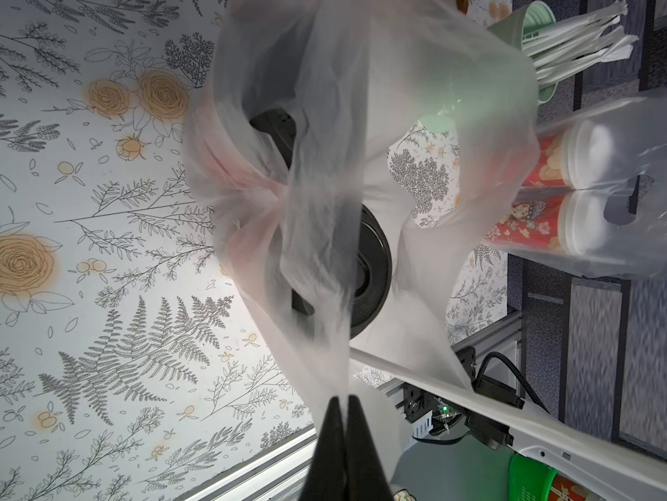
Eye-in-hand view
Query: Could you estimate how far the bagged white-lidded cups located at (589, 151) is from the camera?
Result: Roughly 14.8 in.
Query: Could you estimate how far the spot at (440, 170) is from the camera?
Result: Roughly 19.0 in.
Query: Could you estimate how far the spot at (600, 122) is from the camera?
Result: Roughly 14.6 in.
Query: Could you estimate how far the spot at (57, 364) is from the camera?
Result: Roughly 9.4 in.
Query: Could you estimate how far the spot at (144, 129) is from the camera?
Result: Roughly 10.1 in.
